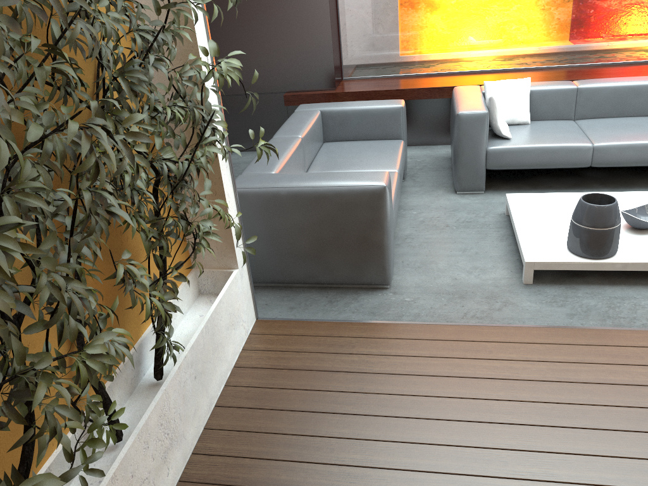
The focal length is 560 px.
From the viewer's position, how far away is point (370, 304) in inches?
125

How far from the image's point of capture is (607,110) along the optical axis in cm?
461

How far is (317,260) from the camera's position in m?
3.27

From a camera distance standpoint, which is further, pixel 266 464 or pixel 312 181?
pixel 312 181

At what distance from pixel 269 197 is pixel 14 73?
5.78ft

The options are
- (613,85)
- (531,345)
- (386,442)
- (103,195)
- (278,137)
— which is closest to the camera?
(103,195)

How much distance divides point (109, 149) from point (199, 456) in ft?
4.88

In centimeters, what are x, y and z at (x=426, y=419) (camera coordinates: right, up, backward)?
(43, -74, -235)

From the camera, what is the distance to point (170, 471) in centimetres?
212

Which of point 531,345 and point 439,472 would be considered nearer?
point 439,472

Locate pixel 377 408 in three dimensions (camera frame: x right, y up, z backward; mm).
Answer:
(231, -716, -2429)

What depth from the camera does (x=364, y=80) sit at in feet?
19.3

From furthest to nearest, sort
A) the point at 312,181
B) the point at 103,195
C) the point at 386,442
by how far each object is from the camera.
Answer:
the point at 312,181, the point at 386,442, the point at 103,195

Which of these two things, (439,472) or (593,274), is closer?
(439,472)

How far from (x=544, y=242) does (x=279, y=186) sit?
1.60 m

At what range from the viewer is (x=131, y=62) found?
5.96 feet

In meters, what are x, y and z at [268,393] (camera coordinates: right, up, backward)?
(-0.25, -0.69, -2.58)

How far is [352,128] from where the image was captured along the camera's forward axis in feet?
15.3

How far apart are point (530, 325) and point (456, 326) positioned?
369 mm

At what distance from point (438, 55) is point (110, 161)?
4.80 m

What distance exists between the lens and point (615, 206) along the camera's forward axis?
3.01m

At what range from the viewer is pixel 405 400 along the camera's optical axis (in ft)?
8.06

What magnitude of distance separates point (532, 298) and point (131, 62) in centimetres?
235
